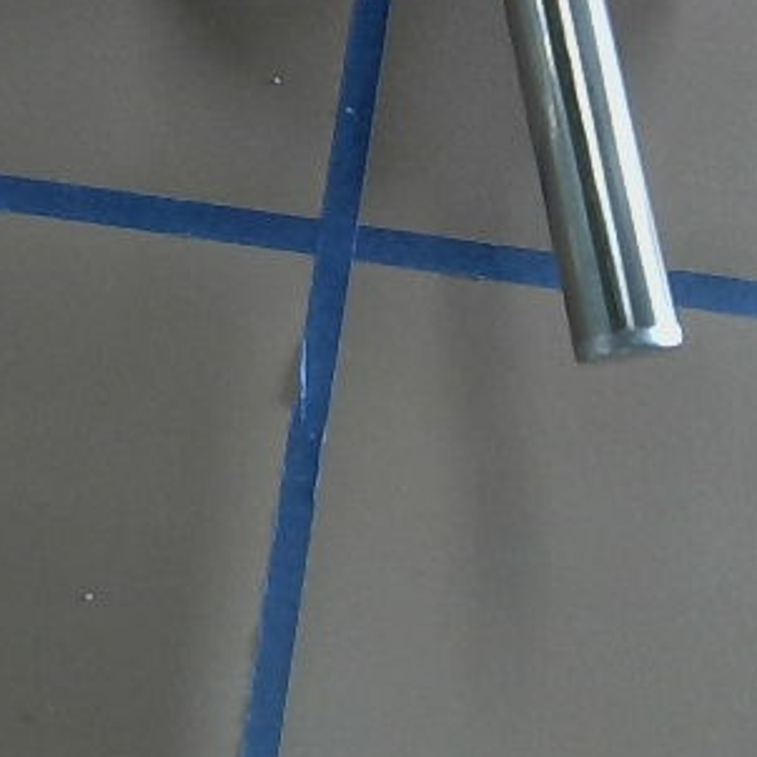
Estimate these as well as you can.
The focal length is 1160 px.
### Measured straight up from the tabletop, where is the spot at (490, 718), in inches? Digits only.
0.0

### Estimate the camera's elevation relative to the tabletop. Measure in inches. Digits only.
12.4

